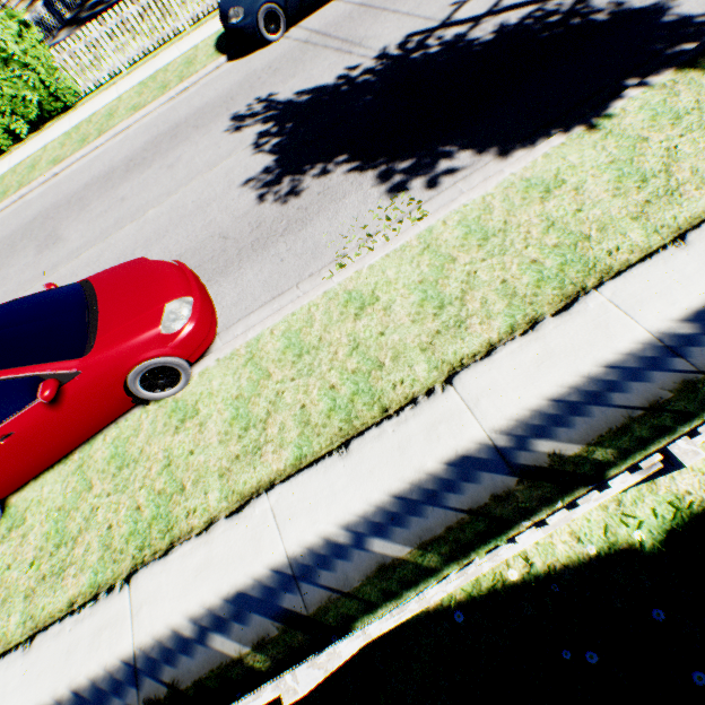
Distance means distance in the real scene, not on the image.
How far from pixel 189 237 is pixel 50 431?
382cm

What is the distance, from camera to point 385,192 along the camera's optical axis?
18.0 feet

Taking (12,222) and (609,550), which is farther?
(12,222)

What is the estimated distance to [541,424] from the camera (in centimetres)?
328

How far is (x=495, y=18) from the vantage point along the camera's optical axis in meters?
6.63

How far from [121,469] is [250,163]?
228 inches

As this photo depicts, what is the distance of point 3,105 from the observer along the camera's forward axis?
1190 cm

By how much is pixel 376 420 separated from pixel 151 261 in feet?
12.4

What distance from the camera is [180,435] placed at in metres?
4.51

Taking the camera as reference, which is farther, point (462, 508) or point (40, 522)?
point (40, 522)

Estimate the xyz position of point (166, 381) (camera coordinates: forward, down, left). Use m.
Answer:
(4.64, 0.37, 2.38)

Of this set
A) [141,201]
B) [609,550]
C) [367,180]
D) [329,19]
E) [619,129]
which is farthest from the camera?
[329,19]

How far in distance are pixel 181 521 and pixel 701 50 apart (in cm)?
862

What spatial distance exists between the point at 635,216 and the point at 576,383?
6.87ft

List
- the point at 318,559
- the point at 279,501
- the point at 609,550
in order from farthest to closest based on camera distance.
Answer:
the point at 279,501
the point at 318,559
the point at 609,550

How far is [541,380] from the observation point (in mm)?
3457

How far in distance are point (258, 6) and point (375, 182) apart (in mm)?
6805

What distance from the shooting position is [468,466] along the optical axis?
332 cm

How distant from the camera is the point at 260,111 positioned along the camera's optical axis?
7863 millimetres

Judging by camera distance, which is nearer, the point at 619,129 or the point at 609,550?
the point at 609,550

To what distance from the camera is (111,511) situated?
4.33 metres

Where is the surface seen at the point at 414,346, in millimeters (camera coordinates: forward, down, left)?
(4038, -70, -692)

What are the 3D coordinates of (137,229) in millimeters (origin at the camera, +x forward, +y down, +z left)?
(7249, -2445, 4286)
